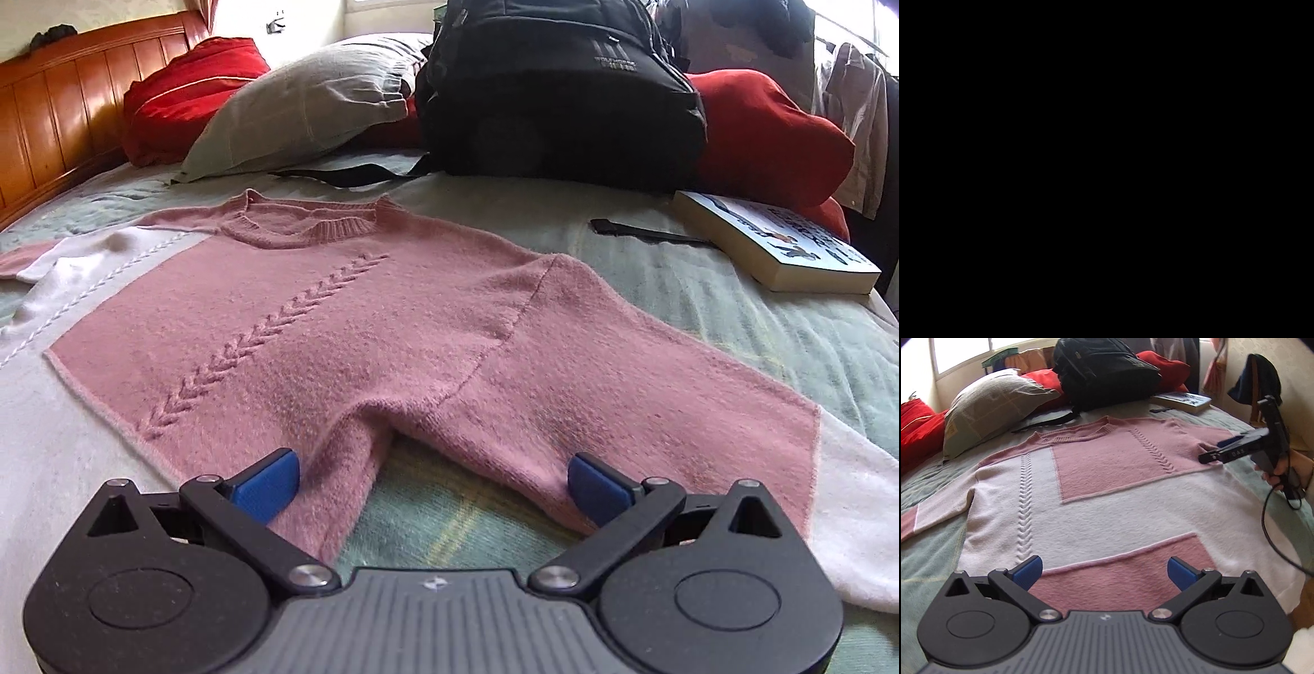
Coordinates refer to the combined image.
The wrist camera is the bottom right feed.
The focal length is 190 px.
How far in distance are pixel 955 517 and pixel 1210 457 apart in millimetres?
449

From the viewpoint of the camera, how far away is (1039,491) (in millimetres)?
276

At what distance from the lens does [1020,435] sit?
49.0 centimetres

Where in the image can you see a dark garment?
(1260, 380)

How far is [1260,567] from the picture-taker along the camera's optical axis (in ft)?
0.547

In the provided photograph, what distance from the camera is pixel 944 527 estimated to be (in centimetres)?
24.4

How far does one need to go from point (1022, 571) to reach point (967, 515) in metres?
0.204

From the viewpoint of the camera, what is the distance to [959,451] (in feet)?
1.550

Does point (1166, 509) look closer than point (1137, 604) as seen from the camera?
No

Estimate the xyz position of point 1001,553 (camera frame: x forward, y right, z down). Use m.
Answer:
(0.204, -0.124, 0.049)

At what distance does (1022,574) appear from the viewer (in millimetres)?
105

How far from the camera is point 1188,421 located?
1.612 feet

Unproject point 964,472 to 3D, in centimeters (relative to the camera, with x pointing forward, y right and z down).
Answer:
(37.9, -35.3, -10.0)

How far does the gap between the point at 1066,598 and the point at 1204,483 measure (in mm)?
248

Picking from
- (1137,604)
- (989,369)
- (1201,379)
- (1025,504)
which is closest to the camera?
(1137,604)

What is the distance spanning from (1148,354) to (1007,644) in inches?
44.42

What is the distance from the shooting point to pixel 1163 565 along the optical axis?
182 millimetres

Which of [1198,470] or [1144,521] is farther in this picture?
[1198,470]
